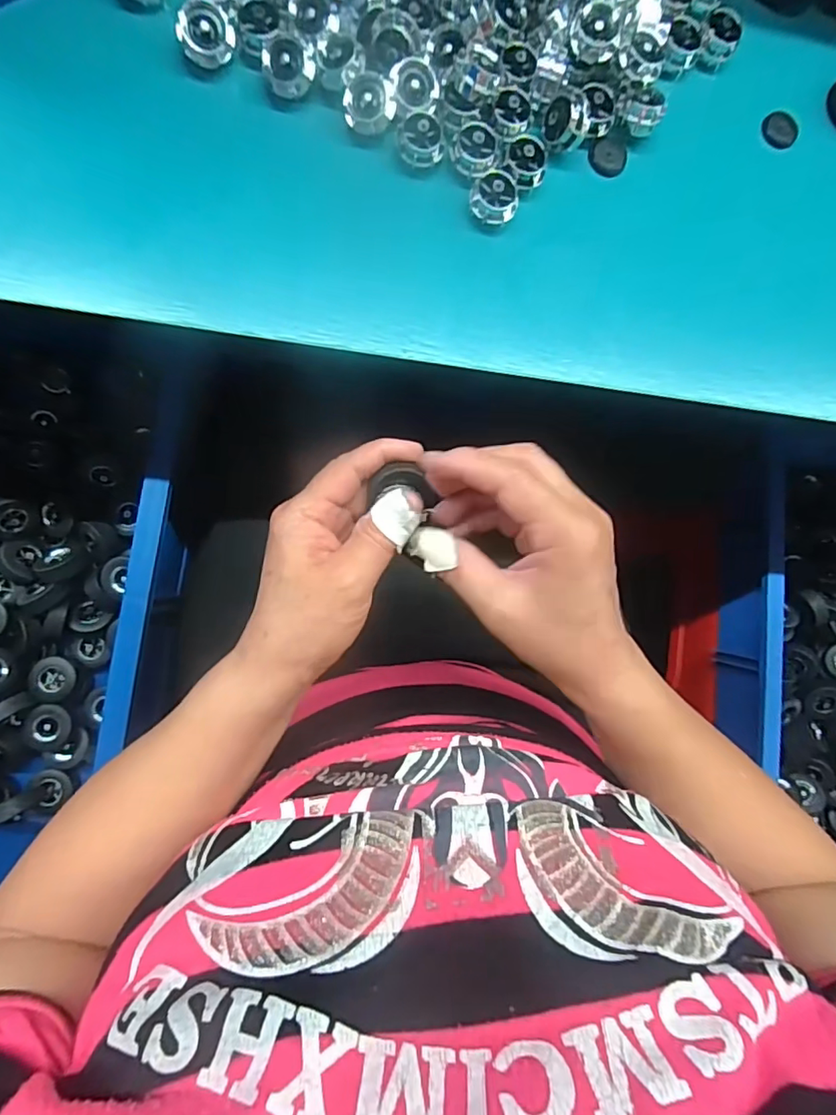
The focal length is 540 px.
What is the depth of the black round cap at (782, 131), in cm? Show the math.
Opposite edges: (779, 110), (779, 150)
True size: about 2.4 cm
Apparent size = 150 - 110 = 40 px
Distance from the camera = focal length * true size / apparent size = 540 * 2.4 / 40 = 32.4 cm
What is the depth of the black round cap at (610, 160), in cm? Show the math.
Opposite edges: (607, 136), (607, 179)
True size: about 2.4 cm
Apparent size = 179 - 136 = 43 px
Distance from the camera = focal length * true size / apparent size = 540 * 2.4 / 43 = 30.1 cm
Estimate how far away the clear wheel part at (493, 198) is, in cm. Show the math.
Opposite edges: (494, 168), (493, 228)
True size: about 3.1 cm
Apparent size = sqrt((494 - 493)^2 + (228 - 168)^2) = 60 px
Distance from the camera = focal length * true size / apparent size = 540 * 3.1 / 60 = 27.9 cm
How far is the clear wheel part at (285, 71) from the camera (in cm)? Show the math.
Opposite edges: (288, 31), (288, 102)
True size: about 3.5 cm
Apparent size = 102 - 31 = 71 px
Distance from the camera = focal length * true size / apparent size = 540 * 3.5 / 71 = 26.6 cm
